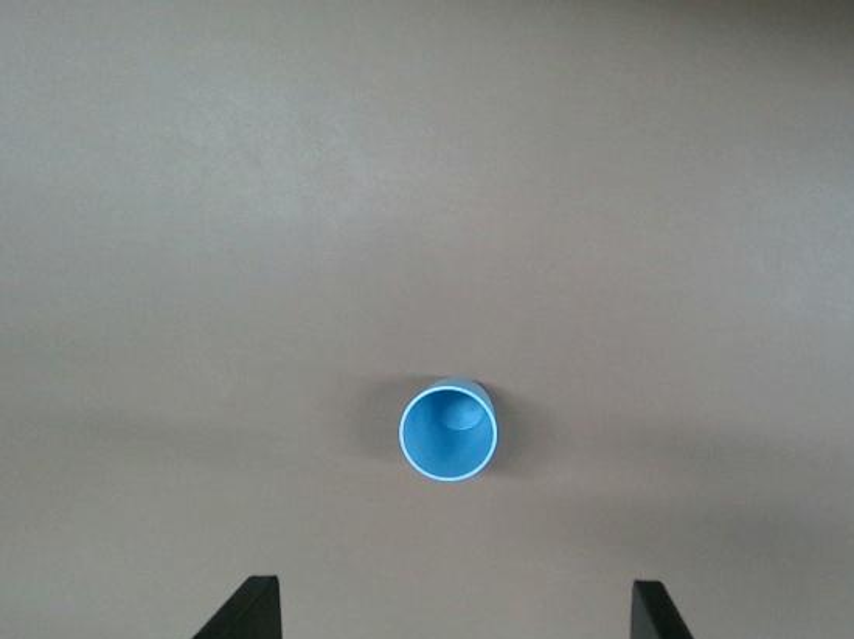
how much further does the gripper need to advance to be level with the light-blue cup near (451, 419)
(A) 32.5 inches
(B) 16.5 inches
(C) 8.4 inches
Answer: (B)
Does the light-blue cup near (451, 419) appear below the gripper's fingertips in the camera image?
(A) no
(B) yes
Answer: (A)
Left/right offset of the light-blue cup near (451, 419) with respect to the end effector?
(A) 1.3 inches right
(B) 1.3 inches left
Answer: (B)
